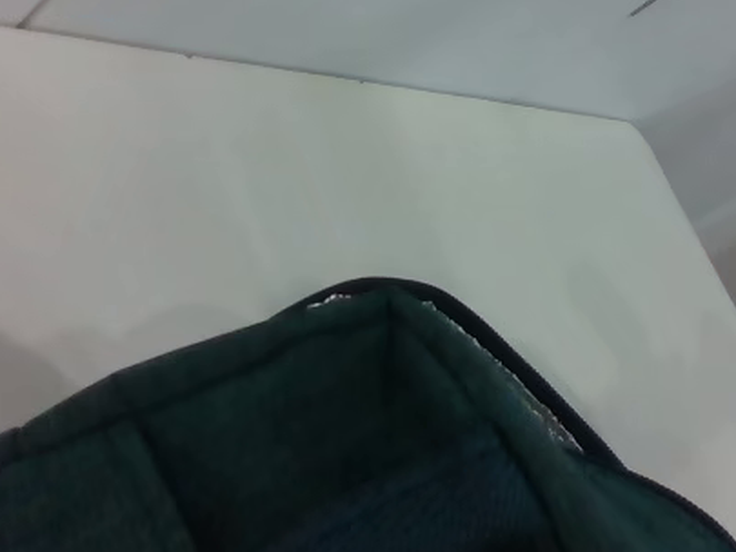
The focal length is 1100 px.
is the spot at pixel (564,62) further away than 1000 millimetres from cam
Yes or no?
No
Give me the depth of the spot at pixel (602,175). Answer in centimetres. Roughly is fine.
82 centimetres
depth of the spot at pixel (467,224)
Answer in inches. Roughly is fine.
25 inches
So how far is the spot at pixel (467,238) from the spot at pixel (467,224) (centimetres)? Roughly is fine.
1 centimetre
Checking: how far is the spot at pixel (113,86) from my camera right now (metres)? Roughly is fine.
0.48 metres
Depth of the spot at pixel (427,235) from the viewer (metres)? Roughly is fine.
0.61 metres
